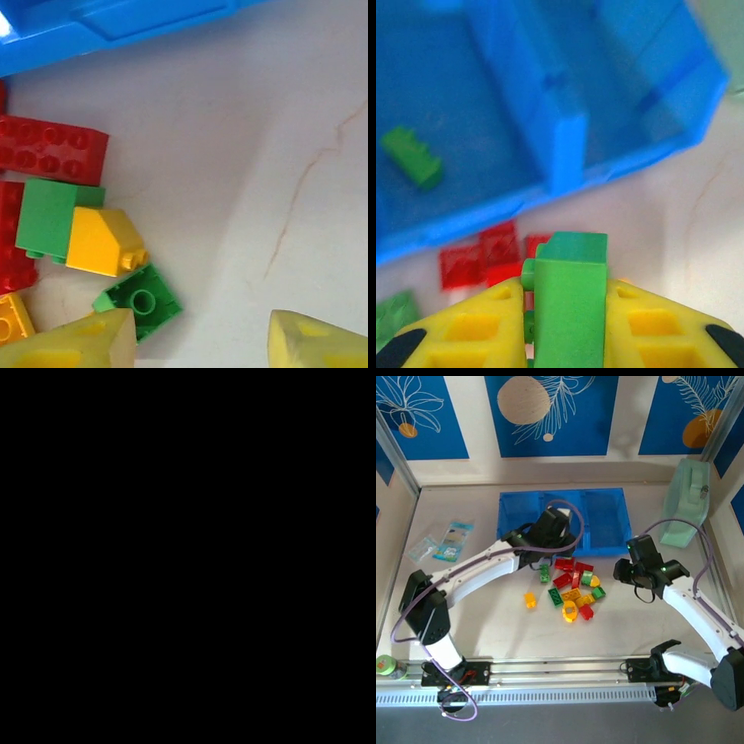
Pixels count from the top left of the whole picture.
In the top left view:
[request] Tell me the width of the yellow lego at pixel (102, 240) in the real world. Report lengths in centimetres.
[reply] The yellow lego at pixel (102, 240) is roughly 4.0 cm across.
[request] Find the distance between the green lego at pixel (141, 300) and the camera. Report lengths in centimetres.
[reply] Along the camera's viewing axis, the green lego at pixel (141, 300) is 21.2 cm out.
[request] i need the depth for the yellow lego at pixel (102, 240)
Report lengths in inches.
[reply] From the viewpoint of this photo, the yellow lego at pixel (102, 240) is 7.9 in away.
